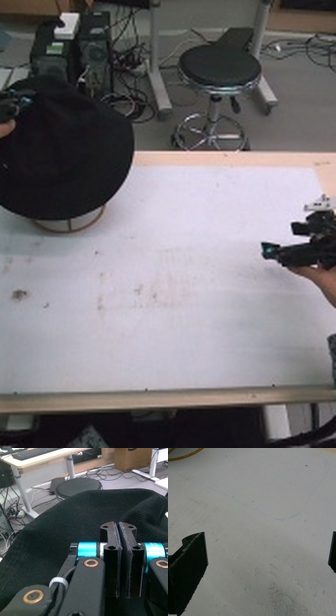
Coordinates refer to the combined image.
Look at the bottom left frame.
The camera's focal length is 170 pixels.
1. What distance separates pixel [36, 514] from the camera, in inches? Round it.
The camera is 66 in from pixel [36, 514].
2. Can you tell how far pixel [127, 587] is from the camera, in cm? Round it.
8 cm.
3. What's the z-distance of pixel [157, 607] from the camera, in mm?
It's about 65 mm away.
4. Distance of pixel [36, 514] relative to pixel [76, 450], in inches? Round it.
Straight line: 28 in.
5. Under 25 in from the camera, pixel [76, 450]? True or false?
False.
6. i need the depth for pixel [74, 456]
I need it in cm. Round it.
Looks like 248 cm.
